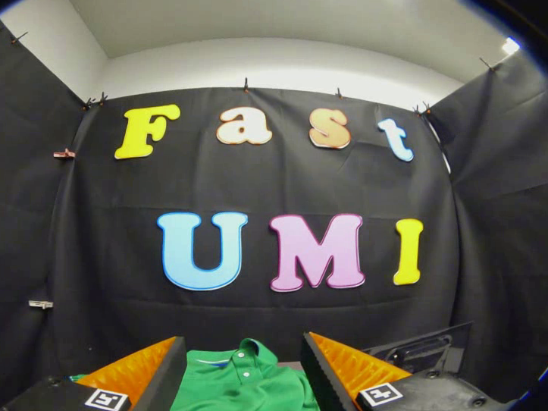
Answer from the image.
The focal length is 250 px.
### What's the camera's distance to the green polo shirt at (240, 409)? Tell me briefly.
Roughly 16.0 centimeters.

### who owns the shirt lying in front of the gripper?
Can't tell from the photo.

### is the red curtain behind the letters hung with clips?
The curtain is black, not red, but yes, clips.

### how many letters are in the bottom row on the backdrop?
There are three letters in the bottom row.

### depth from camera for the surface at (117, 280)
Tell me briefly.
71.4 centimeters from the camera.

